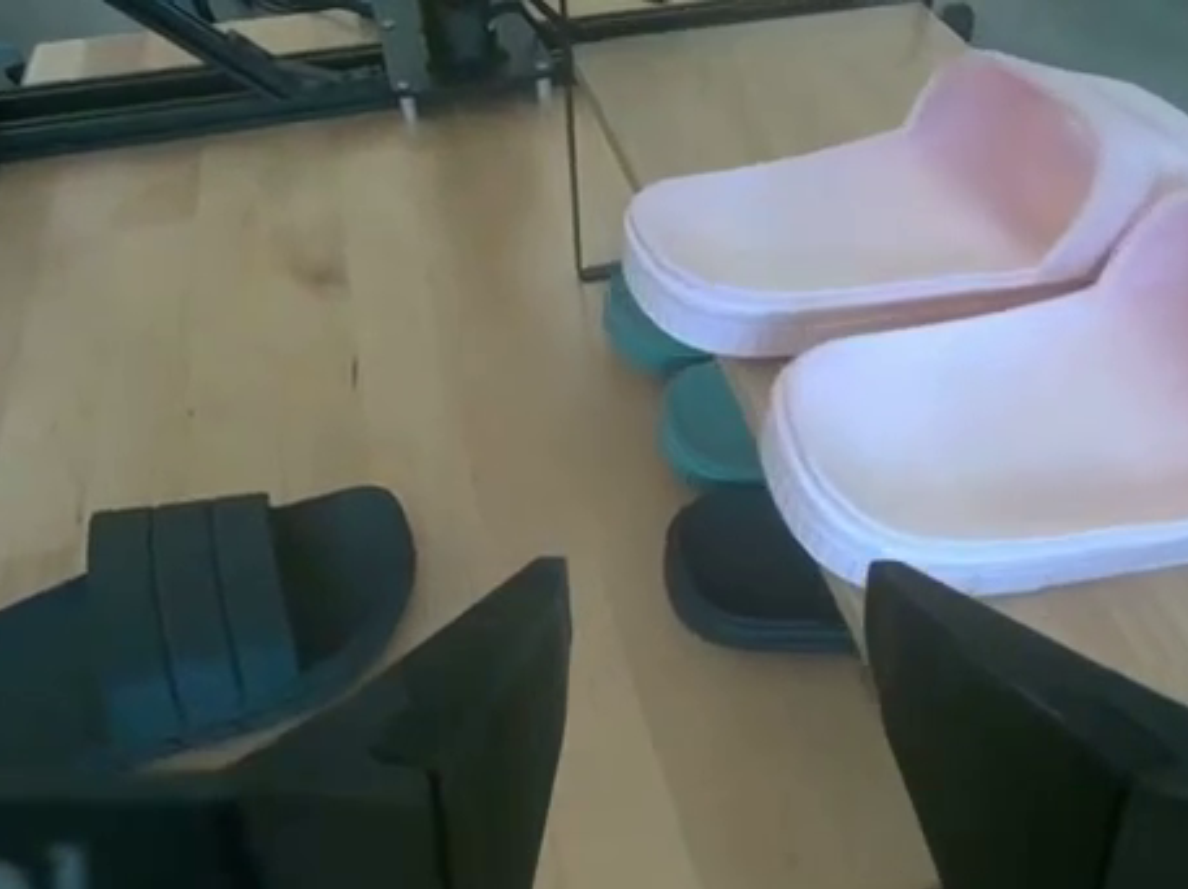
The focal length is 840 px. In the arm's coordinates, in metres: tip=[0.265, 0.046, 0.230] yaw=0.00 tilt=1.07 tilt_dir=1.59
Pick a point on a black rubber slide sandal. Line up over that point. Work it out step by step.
Black rubber slide sandal: at (747, 586)
Going straight down, the gripper lands: below the picture
Offset right in the picture ≈ 0.026 m
Offset up in the picture ≈ 0.141 m
Picture right, in the arm's axes = (cos(yaw), sin(yaw)) = (cos(0.00), sin(0.00)) = (1.000, 0.000)
Picture up, in the arm's axes = (-sin(yaw), cos(yaw)) = (0.000, 1.000)
Move = offset right × picture right + offset up × picture up = 0.026 × (1.000, 0.000) + 0.141 × (0.000, 1.000) = (0.026, 0.141) m
Target = tip + move = (0.265, 0.046) + (0.026, 0.141) = (0.291, 0.187) m
Distance to move = √(0.026² + 0.141²) = 0.143 m
Lined up to begin with (within 0.02 m)? 0.143 ≥ 0.02, so no
